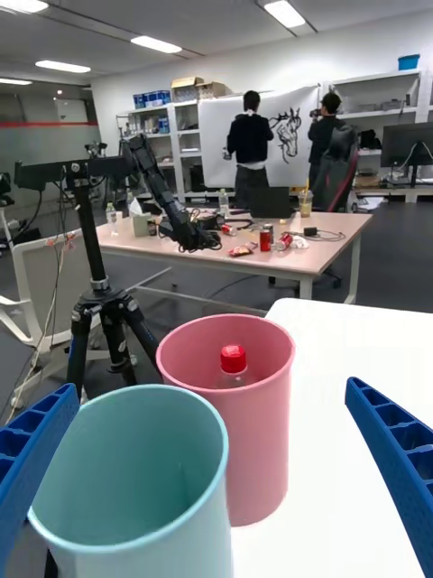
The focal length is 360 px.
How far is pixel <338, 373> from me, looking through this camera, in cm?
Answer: That's 70.0cm.
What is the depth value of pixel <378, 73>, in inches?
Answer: I'd estimate 214.6in.
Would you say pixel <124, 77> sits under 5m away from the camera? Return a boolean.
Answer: False
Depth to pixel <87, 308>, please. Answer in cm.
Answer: Its depth is about 82.3cm.
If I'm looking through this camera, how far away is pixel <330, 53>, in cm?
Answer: Maybe 582.4cm.
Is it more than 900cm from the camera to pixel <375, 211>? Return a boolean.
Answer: False
